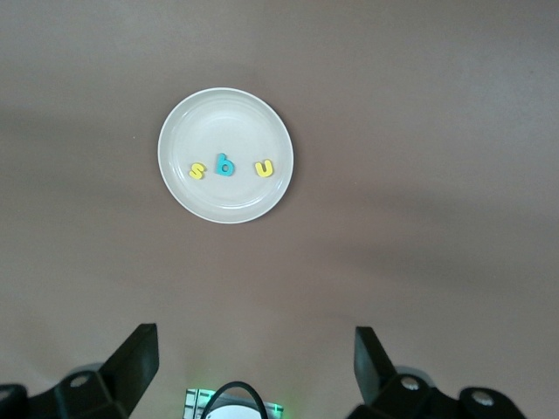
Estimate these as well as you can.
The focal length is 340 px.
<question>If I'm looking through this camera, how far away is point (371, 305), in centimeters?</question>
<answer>58.6 cm</answer>
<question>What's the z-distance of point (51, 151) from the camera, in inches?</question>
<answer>20.7 in</answer>
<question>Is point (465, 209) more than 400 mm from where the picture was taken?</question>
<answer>yes</answer>
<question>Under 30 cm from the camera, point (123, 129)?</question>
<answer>no</answer>
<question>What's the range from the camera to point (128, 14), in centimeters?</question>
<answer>45.9 cm</answer>
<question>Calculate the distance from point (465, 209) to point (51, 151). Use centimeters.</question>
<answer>65.2 cm</answer>
